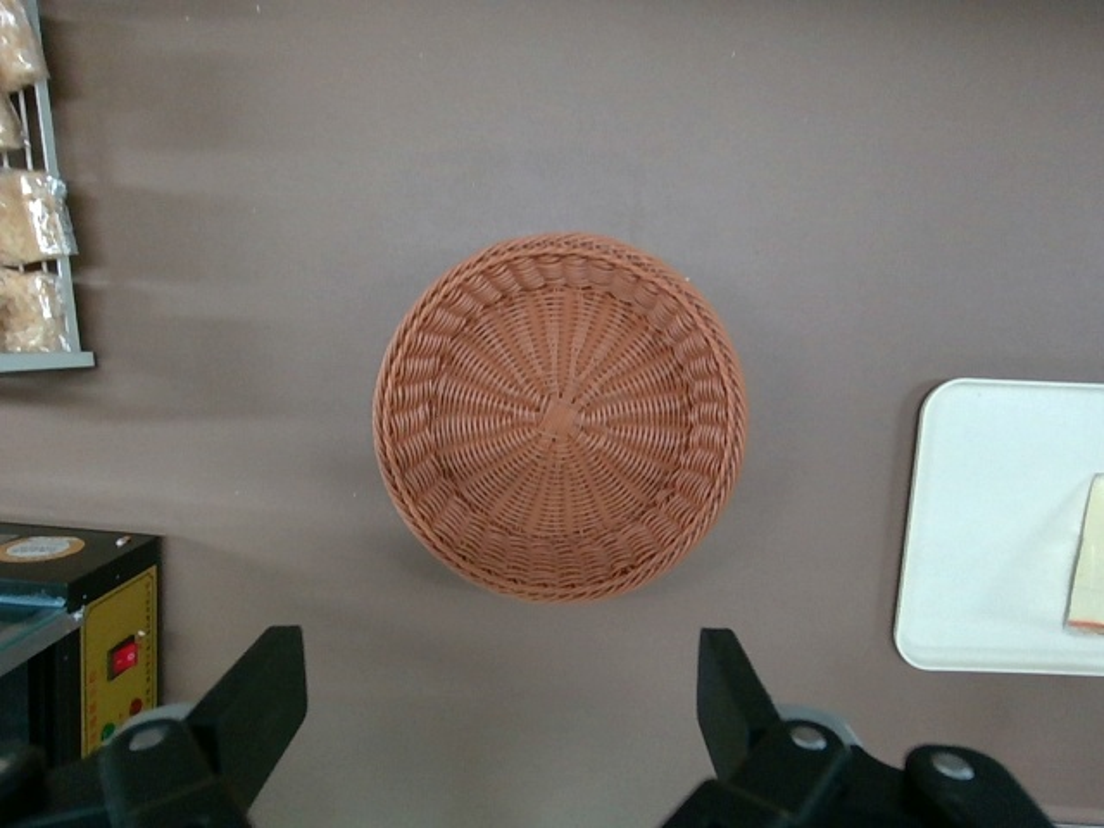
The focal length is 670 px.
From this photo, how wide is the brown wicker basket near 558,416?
roughly 28.9 centimeters

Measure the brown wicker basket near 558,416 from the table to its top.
roughly 6.1 centimeters

